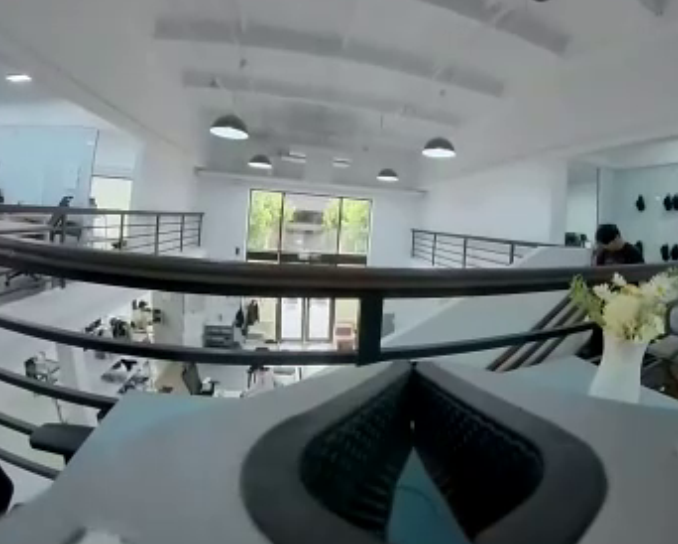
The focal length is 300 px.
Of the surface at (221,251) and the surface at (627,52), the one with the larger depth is the surface at (221,251).
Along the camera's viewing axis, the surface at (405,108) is 4.99 metres out.
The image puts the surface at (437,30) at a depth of 2.94 metres.
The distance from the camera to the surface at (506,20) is 2.40 metres.
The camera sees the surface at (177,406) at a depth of 0.59 metres.
